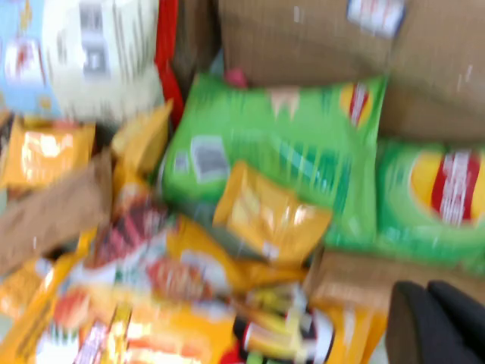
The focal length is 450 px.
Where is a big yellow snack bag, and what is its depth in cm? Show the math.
Pixel: (282, 227)
Endpoints: (224, 193), (317, 244)
Span in the image = √((317 − 224)² + (244 − 193)²) = 106 px
Physical span ≈ 8.6 cm
Depth = focal length × physical span / span in the image = 450 × 8.6 / 106 = 36.5 cm
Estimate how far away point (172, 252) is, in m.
0.31
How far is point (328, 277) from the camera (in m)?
0.33
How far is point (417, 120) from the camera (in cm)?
39.5
